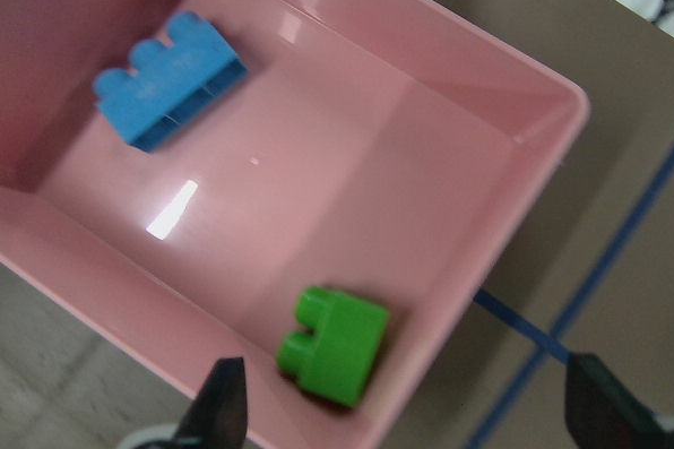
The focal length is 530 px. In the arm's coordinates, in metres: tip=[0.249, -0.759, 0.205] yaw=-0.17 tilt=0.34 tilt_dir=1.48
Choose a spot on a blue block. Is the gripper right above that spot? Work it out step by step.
Blue block: pixel (147, 103)
Where the gripper would land: (393, 331)
Gap right in the picture ≈ -0.159 m
Gap up in the picture ≈ 0.150 m
Picture right, in the arm's axes = (cos(yaw), sin(yaw)) = (cos(-0.17), sin(-0.17)) = (0.986, -0.169)
Picture up, in the arm's axes = (-sin(yaw), cos(yaw)) = (0.169, 0.986)
Move = gap right × picture right + gap up × picture up = -0.159 × (0.986, -0.169) + 0.150 × (0.169, 0.986) = (-0.131, 0.175) m
Goal = tip + move = (0.249, -0.759) + (-0.131, 0.175) = (0.118, -0.584) m
Length of the move = √((-0.131)² + 0.175²) = 0.219 m
Lined up (within 0.02 m)? 0.219 ≥ 0.02, so no
